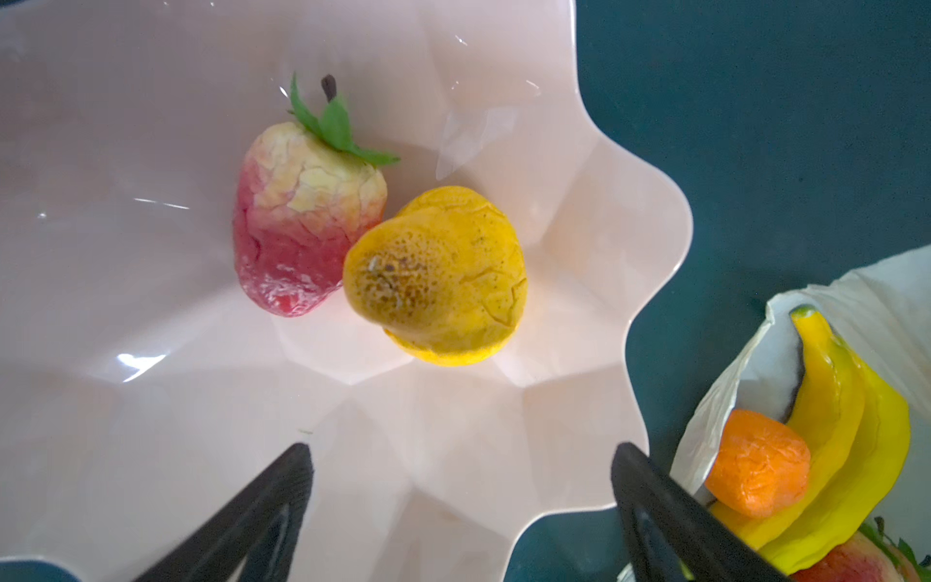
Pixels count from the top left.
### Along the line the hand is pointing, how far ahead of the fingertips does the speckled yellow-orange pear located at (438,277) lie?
Approx. 0.025 m.

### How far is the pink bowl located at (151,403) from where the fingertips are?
Approx. 0.125 m.

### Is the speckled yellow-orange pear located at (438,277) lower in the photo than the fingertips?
No.

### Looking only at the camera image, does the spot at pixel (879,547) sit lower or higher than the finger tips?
Lower.

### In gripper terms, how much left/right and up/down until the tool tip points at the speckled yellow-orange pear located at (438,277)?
Left: 0.005 m, up: 0.047 m.

